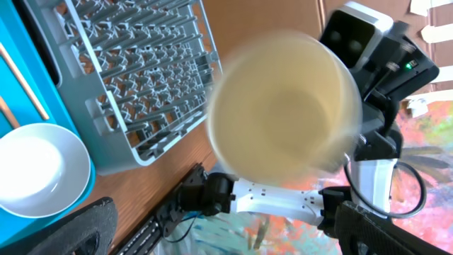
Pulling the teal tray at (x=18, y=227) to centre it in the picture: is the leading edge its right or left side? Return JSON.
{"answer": "right"}
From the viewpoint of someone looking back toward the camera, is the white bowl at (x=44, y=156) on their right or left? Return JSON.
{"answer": "right"}
